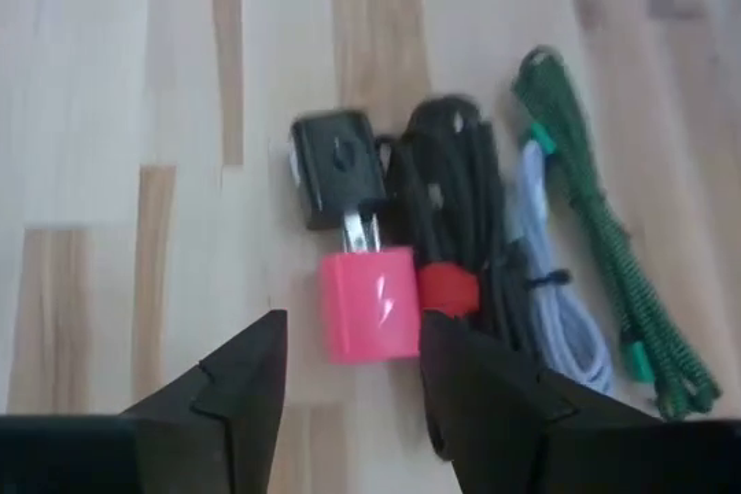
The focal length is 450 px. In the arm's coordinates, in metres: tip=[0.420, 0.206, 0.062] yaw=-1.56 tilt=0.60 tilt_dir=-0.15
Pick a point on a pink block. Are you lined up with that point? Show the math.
Pink block: at (369, 305)
Where the gripper would land, going straight down: (325, 334)
Offset right in the image ≈ 0.014 m
Offset up in the image ≈ 0.009 m
Image right, in the arm's axes = (cos(yaw), sin(yaw)) = (cos(-1.56), sin(-1.56)) = (0.011, -1.000)
Image up, in the arm's axes = (-sin(yaw), cos(yaw)) = (1.000, 0.011)
Move = offset right * image right + offset up * image up = 0.014 * (0.011, -1.000) + 0.009 * (1.000, 0.011) = (0.009, -0.014) m
New position = tip + move = (0.420, 0.206) + (0.009, -0.014) = (0.429, 0.192) m
Distance to move = sqrt(0.009^2 + (-0.014)^2) = 0.017 m
Lined up (within 0.02 m)? 0.017 < 0.02, so yes
